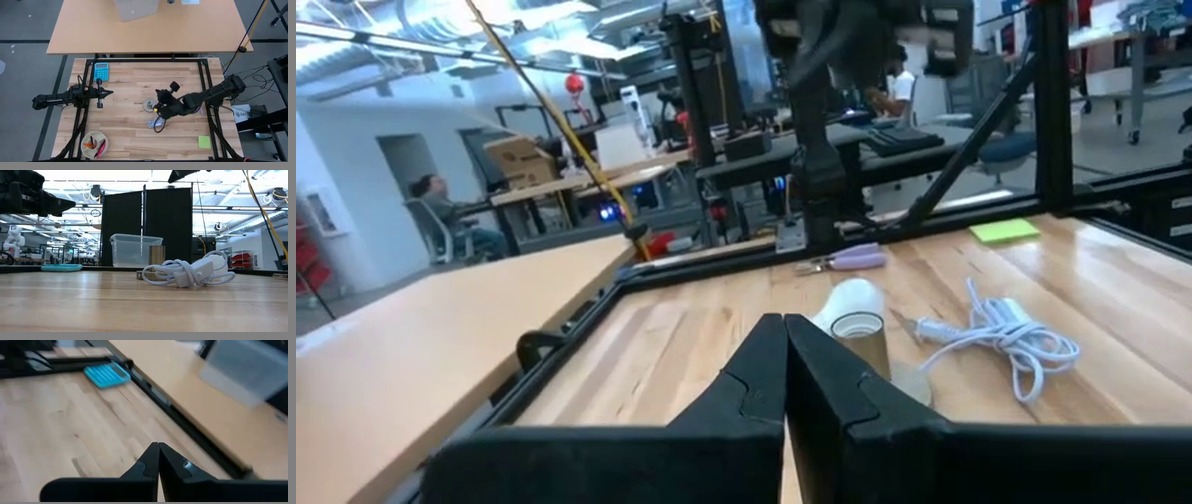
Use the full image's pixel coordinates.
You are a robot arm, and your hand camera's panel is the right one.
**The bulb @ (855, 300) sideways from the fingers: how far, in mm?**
Estimate: 91 mm right.

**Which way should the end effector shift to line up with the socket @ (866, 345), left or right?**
right

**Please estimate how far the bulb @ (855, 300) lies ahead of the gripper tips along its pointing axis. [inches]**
11.6 in from the fingertips.

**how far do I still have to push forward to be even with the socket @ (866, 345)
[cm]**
19.3 cm in the pointing direction.

